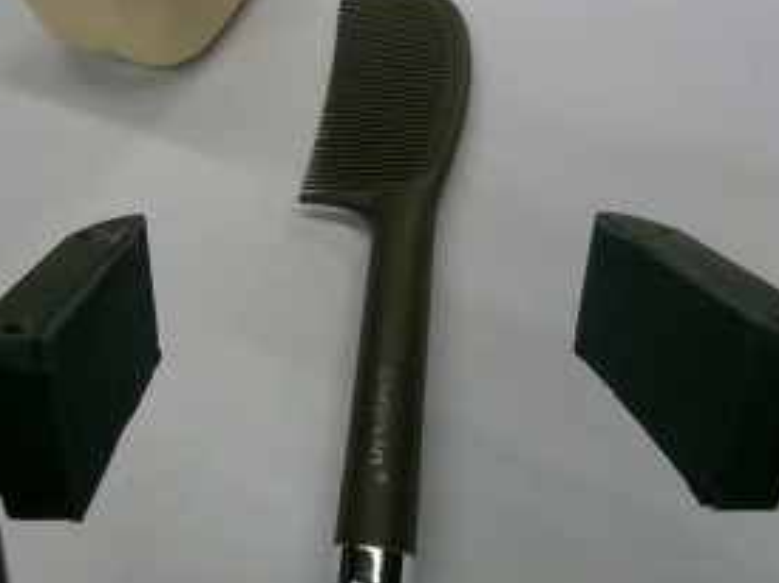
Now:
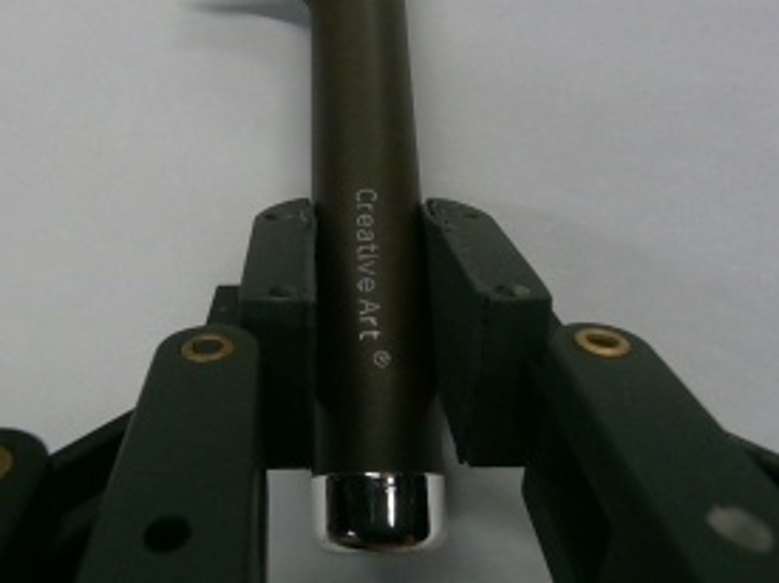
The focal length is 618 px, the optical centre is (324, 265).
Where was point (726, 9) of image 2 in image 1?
hidden
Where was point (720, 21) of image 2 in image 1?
hidden
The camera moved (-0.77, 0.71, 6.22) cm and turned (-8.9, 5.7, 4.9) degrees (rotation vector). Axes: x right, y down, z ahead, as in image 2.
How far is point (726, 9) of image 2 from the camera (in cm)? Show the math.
In image 1: hidden, so can't triangulate
Depth ≈ 12.2 cm
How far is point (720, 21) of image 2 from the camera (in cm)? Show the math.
In image 1: hidden, so can't triangulate
Depth ≈ 12.1 cm
